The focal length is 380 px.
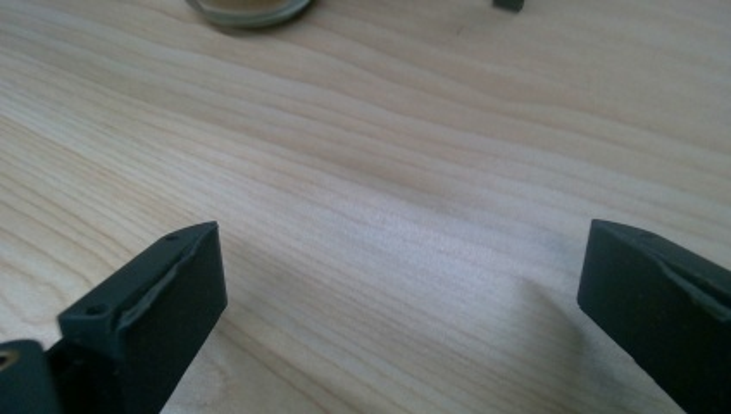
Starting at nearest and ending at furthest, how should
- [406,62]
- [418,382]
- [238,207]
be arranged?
[418,382], [238,207], [406,62]

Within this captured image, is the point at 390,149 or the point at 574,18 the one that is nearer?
the point at 390,149

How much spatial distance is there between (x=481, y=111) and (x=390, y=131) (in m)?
0.044

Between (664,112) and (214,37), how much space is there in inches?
8.73

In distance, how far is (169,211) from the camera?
142mm

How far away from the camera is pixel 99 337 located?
56 mm

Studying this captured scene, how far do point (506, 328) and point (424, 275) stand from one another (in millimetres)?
31

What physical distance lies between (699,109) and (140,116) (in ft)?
0.839

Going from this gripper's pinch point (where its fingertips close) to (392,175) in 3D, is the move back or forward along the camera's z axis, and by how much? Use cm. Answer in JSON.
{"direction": "forward", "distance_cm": 4.0}

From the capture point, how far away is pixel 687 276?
6.7 cm

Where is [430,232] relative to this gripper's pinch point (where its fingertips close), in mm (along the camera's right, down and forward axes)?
(15, 3, 27)

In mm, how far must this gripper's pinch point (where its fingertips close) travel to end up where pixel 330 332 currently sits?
41

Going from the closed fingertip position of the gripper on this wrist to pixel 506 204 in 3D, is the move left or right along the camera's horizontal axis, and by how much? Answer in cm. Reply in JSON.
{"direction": "right", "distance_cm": 4.6}

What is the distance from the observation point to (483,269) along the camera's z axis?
0.437 feet

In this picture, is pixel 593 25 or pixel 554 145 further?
pixel 593 25

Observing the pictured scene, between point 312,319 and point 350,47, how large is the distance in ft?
0.446

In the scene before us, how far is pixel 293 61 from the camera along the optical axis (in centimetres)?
18.5

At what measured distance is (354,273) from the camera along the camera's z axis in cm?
13.2

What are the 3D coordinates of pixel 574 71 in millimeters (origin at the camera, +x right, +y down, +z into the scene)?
(104, -67, 184)

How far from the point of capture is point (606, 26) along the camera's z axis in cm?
20.3

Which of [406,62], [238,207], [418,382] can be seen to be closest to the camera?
[418,382]

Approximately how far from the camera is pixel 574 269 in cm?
13.4

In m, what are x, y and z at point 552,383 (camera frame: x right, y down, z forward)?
(0.058, 0.055, 0.116)

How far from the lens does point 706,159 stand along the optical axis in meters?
0.160

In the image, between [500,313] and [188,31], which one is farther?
[188,31]

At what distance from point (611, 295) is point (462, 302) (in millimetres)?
51

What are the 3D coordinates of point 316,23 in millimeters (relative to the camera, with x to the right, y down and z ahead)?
(-26, -98, 199)
